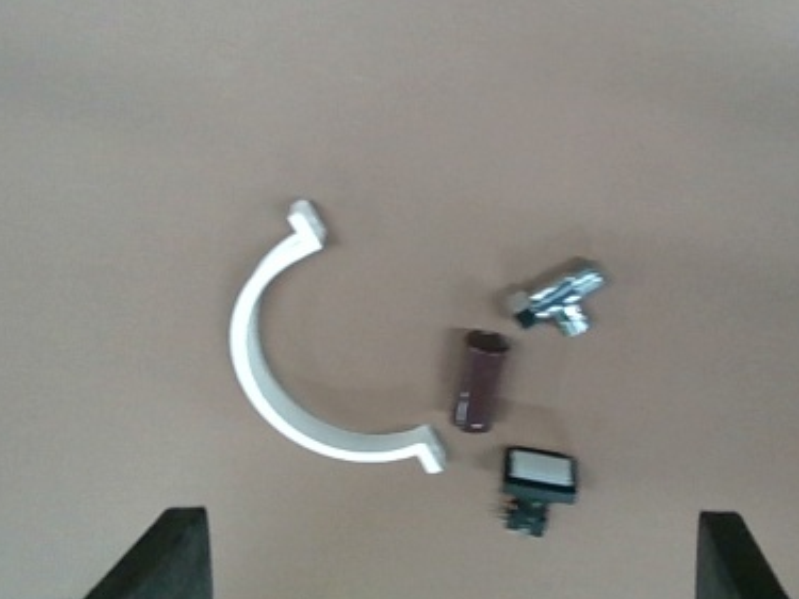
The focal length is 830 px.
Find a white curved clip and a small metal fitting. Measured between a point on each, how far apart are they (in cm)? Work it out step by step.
White curved clip: pixel (320, 438), depth ≈ 54.8 cm
Small metal fitting: pixel (552, 301), depth ≈ 51.2 cm
Offset in the image plane ≈ 17.8 cm
Depth offset = 54.8 − 51.2 = 3.6 cm
Total distance = √(offset in the image plane² + depth offset²) = √(17.8² + 3.6²) = 18.2 cm
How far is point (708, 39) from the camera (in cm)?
47.7
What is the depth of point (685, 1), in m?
0.47
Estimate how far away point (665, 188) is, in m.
0.51
